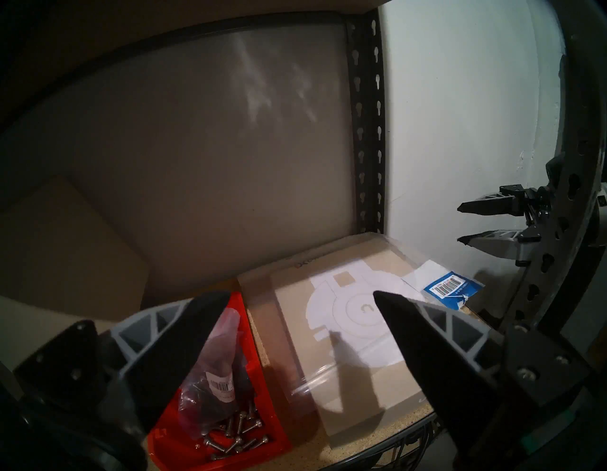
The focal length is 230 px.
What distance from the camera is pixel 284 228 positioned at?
16.30 inches

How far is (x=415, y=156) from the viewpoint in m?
0.441

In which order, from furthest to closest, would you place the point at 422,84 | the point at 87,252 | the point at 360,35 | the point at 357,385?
the point at 422,84
the point at 360,35
the point at 87,252
the point at 357,385

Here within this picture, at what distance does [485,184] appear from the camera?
1.818 feet

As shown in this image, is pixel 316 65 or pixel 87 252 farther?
pixel 316 65

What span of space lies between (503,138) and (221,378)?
77.2cm

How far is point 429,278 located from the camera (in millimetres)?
273

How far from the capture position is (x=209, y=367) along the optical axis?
0.178 m

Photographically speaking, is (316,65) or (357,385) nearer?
(357,385)

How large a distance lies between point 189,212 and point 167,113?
141 millimetres

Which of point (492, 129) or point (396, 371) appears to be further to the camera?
point (492, 129)

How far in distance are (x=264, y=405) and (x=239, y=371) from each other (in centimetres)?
4.9

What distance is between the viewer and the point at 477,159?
504 mm

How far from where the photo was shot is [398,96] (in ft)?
1.222

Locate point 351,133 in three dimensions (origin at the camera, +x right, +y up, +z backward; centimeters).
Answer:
(8.3, 16.7, -37.2)

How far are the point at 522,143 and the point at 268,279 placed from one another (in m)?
0.795

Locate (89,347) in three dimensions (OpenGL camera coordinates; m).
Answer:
(-0.057, -0.031, -0.050)

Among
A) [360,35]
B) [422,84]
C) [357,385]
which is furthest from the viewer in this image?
[422,84]

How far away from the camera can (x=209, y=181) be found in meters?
0.332

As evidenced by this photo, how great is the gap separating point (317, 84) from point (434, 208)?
1.277ft

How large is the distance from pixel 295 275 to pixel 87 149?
1.080 feet

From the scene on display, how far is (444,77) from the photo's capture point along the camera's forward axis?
38.1 centimetres

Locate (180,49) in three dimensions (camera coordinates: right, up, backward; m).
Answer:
(-0.149, 0.227, -0.241)
